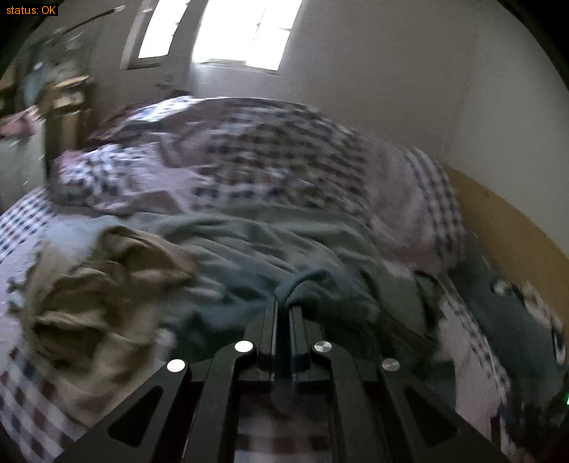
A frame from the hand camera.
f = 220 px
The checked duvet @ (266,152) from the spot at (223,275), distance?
0.45 m
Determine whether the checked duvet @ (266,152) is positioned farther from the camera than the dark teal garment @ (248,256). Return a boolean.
true
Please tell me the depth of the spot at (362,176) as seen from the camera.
0.75 m
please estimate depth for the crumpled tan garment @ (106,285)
0.22 m
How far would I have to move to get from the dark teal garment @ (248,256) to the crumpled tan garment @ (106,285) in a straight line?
0.26 m
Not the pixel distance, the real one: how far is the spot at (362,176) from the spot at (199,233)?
0.62 m
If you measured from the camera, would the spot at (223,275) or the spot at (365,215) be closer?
the spot at (223,275)
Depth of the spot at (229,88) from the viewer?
0.90 m
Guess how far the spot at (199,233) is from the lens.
0.43 m
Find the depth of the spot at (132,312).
0.24 m
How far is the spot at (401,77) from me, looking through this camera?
0.81 m
